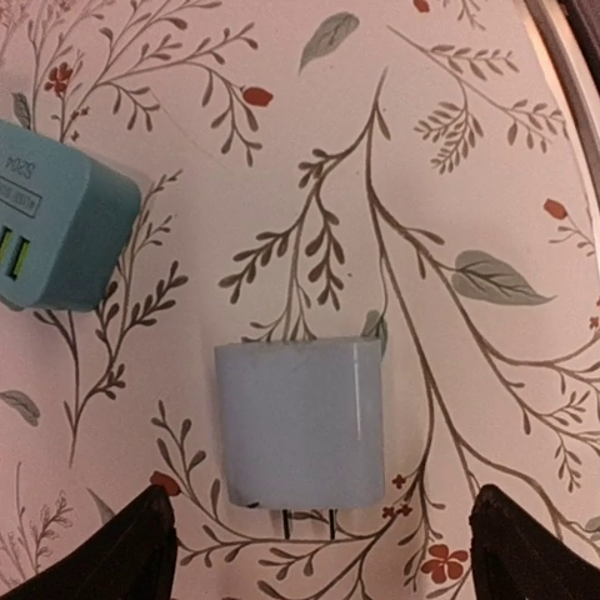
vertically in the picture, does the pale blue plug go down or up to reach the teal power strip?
up
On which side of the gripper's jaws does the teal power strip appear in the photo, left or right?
left
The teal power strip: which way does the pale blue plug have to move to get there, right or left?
left
